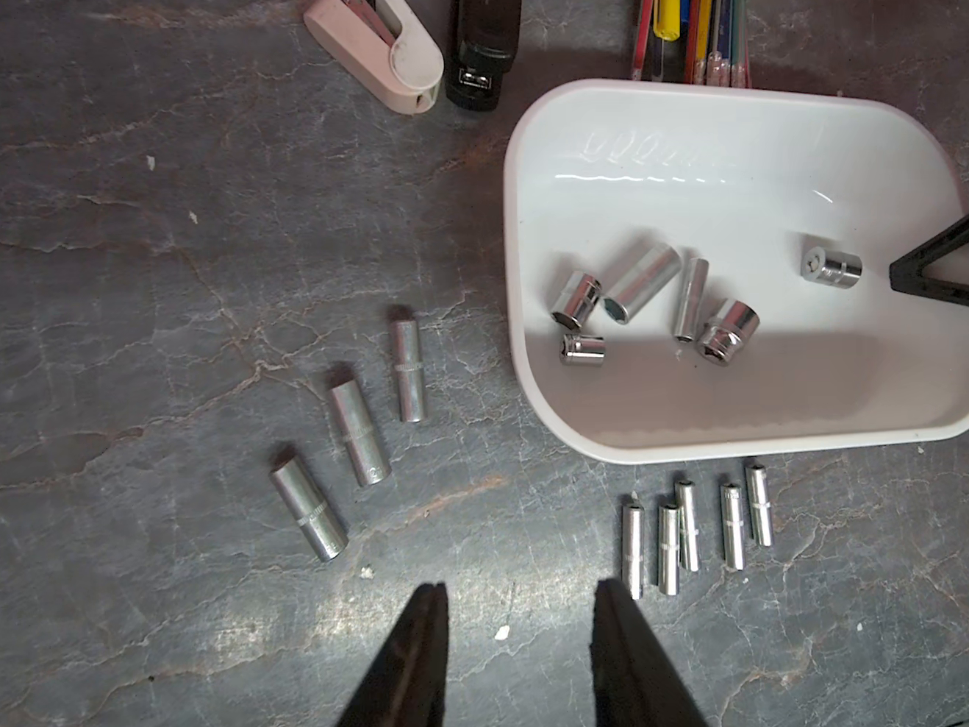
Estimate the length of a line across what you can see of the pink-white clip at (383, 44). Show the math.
True size ≈ 4.1 cm
Opposite edges: (350, 71), (417, 19)
Apparent size = √((417 - 350)² + (71 - 19)²) = 85 px
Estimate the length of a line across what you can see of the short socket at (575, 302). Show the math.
True size ≈ 3.1 cm
Opposite edges: (562, 324), (592, 276)
Apparent size = √((592 - 562)² + (324 - 276)²) = 57 px
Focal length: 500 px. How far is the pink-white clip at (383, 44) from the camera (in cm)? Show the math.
Depth = focal length × true size / apparent size = 500 × 4.1 / 85 = 24.1 cm
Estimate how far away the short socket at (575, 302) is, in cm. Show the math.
Depth = focal length × true size / apparent size = 500 × 3.1 / 57 = 27.2 cm
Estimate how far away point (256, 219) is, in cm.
24.4
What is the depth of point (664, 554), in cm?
28.9
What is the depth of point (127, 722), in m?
0.22
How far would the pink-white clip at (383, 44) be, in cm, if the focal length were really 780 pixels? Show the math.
Depth = focal length × true size / apparent size = 780 × 4.1 / 85 = 37.6 cm
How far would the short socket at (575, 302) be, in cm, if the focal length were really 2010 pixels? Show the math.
Depth = focal length × true size / apparent size = 2010 × 3.1 / 57 = 109.3 cm
